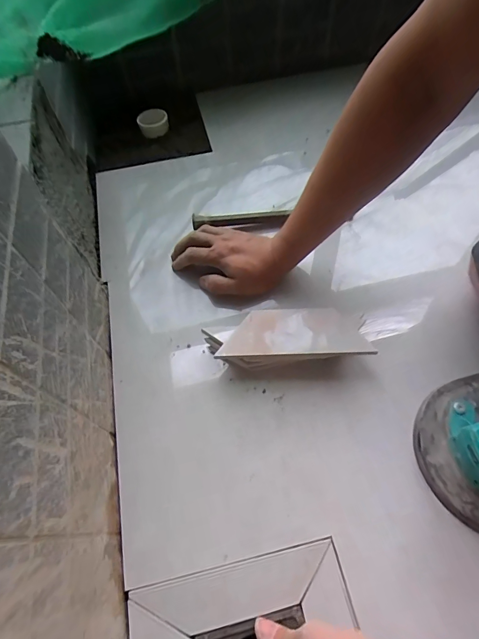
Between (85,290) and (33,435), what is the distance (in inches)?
8.45

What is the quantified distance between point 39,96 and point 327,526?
0.59 m

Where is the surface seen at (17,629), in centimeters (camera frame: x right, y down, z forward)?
(-11.9, 16.6, 19.8)

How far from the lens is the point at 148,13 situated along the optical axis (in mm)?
526

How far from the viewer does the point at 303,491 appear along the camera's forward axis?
1.276ft

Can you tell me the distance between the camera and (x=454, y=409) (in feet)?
1.32

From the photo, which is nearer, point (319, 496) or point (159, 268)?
point (319, 496)

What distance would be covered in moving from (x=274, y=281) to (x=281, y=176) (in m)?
0.64

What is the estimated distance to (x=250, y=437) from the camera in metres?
0.42

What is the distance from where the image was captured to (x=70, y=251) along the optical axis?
0.40 meters

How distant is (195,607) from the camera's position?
13.51 inches

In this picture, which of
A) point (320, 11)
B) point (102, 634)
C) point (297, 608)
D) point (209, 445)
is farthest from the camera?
point (320, 11)

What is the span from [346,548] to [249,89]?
0.76 metres

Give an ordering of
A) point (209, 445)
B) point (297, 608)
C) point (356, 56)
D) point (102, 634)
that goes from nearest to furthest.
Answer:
point (102, 634), point (297, 608), point (209, 445), point (356, 56)

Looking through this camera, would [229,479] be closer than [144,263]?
Yes

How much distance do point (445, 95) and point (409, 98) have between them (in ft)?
0.10

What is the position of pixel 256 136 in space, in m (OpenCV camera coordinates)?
(0.037, -0.410, 0.827)

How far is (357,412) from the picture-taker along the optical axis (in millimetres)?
435

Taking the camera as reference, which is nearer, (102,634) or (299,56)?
(102,634)

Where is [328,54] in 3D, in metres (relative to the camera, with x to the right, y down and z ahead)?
(0.182, -0.543, 0.759)

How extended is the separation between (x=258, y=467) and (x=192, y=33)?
0.69 meters

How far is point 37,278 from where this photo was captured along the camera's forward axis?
314mm

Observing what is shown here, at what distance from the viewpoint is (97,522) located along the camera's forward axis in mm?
329
